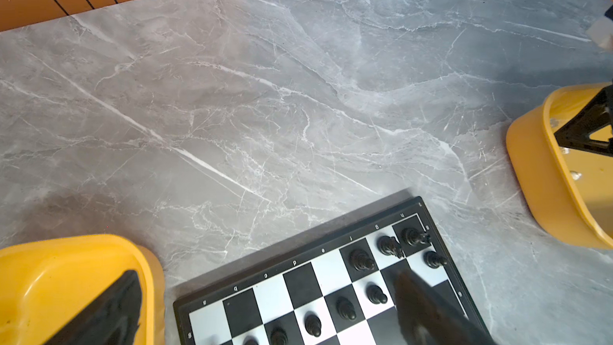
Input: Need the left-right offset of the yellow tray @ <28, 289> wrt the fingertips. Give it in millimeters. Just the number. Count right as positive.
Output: -239
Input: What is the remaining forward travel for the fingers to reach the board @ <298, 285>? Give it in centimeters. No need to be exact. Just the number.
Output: 11
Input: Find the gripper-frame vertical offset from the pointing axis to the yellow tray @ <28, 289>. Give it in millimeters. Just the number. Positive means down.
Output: 161
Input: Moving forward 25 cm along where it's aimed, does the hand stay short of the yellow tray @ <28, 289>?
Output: no
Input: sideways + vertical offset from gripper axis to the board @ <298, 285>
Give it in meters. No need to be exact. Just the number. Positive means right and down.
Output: 0.03, 0.16
